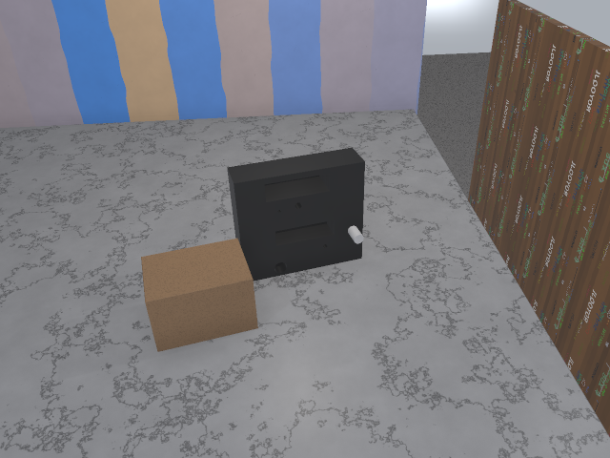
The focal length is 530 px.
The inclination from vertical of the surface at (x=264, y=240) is 0°.
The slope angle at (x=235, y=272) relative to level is 0°.
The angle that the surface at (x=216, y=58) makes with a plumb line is 0°.
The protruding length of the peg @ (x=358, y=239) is 1.0 inches.
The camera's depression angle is 33°.
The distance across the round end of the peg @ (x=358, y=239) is 0.6 inches.
